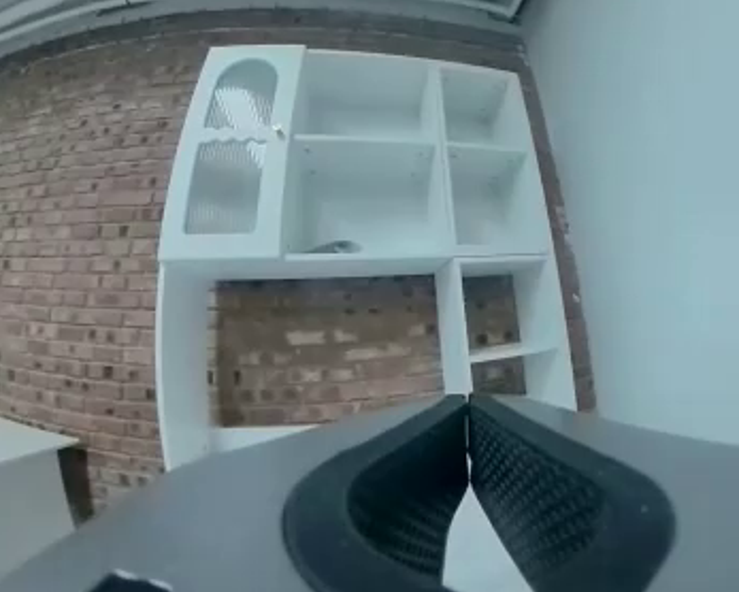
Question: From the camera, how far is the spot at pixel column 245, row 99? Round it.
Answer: I'd estimate 81 cm.

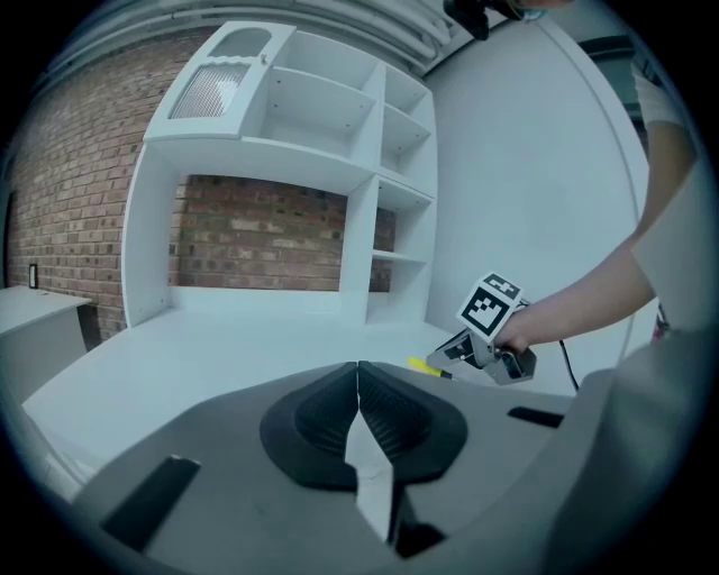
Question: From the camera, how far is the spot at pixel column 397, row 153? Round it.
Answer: I'd estimate 76 cm.

